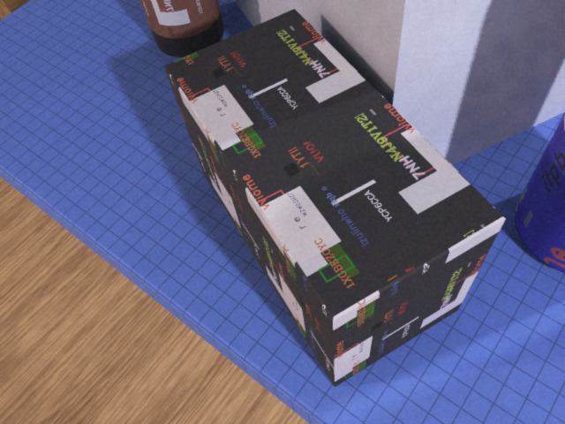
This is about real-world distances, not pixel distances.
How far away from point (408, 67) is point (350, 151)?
4.1 cm

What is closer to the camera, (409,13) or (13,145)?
(409,13)

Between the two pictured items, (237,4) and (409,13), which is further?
(237,4)

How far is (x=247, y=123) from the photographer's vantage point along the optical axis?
0.186 meters

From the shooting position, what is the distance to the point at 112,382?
1111mm

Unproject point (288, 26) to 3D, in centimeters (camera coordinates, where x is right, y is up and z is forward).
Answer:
(0.2, 7.9, 21.4)

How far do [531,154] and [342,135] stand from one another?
0.133m

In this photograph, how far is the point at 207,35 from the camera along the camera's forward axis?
12.53 inches

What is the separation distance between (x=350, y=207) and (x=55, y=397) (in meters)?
1.152

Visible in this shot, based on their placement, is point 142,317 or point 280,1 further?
point 142,317

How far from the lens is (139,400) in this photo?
42.70 inches

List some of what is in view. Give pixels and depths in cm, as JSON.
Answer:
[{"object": "box", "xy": [332, 191], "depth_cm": 16.6}]

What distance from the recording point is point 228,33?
0.334 meters

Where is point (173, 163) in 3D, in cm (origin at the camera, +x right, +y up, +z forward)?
(-6.0, 2.6, 27.8)

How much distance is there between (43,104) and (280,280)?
0.685 feet

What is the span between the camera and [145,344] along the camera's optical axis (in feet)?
3.780

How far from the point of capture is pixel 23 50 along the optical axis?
0.345 meters

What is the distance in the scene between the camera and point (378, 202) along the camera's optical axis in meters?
0.162
